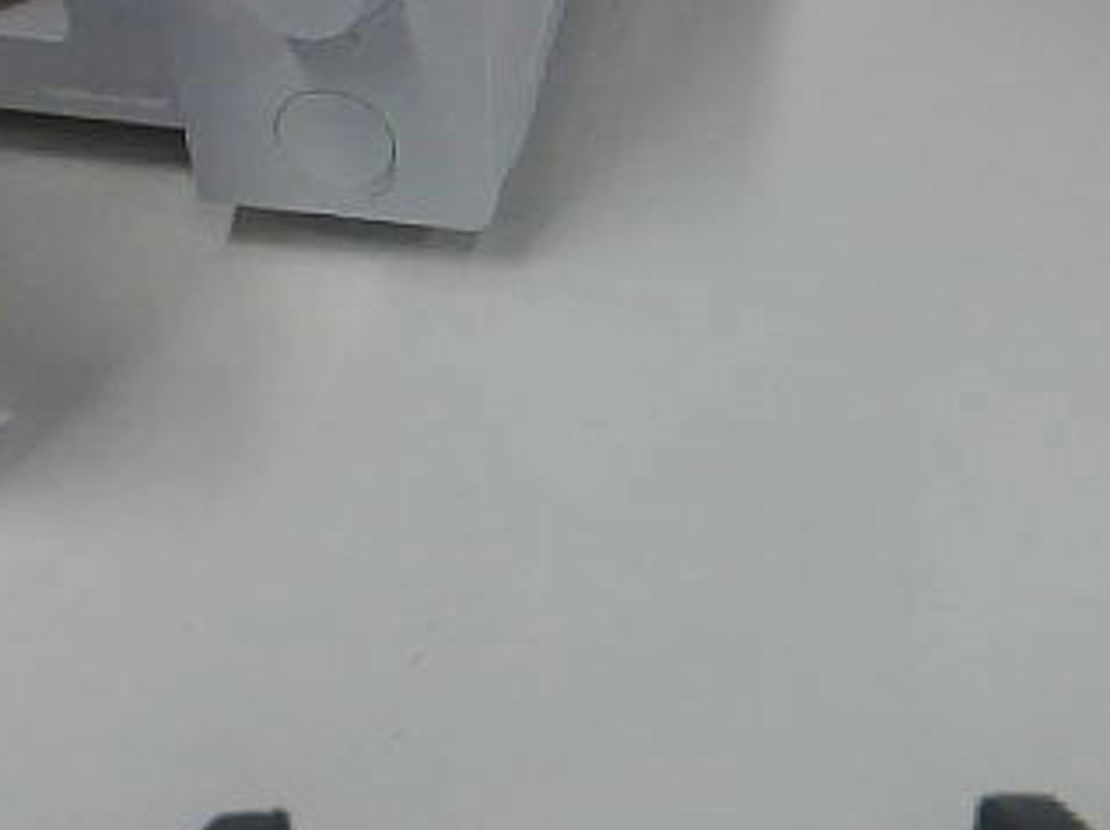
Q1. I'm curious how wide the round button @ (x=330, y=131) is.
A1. 3.5 cm

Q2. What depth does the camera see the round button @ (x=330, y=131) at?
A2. 51.2 cm

